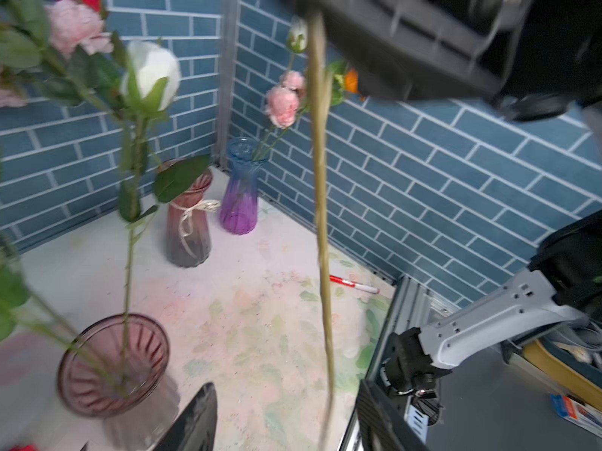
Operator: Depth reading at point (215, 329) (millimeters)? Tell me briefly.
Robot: I'd say 500 millimetres.
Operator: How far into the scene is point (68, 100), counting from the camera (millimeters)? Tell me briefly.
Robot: I'd say 299 millimetres.
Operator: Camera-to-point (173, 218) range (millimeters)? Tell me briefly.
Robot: 481 millimetres.
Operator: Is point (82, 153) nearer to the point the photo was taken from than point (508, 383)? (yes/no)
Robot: Yes.
